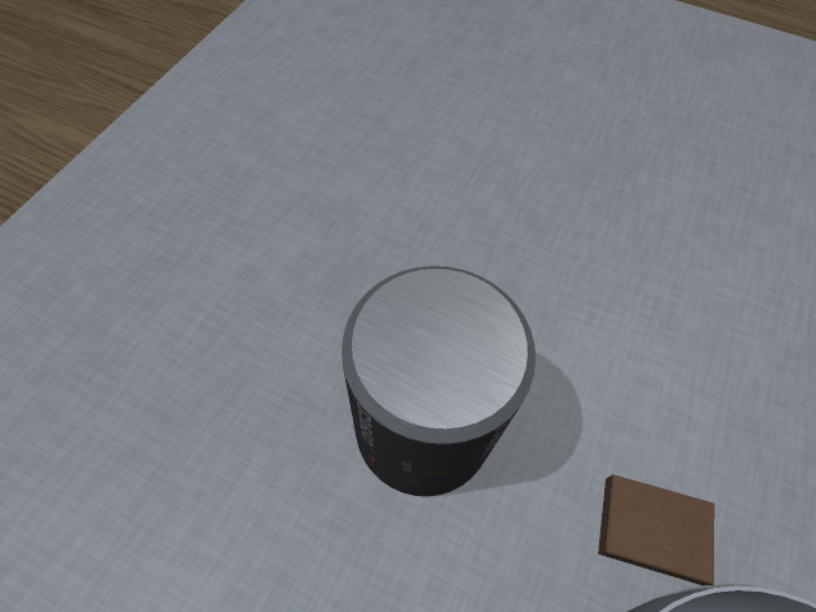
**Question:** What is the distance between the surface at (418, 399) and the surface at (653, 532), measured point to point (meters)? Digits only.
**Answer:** 0.157

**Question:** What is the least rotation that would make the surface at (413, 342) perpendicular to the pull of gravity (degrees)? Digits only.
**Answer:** 0

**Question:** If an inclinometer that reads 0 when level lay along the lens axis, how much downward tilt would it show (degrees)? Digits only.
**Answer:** 61

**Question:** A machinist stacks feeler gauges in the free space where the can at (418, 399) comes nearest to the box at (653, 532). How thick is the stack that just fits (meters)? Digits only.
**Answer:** 0.063

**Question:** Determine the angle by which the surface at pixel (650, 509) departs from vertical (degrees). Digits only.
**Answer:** 90

